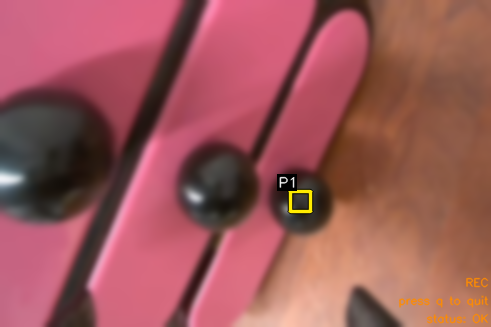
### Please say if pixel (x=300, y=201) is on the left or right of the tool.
Right

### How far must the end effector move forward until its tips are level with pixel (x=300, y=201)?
2.1 inches

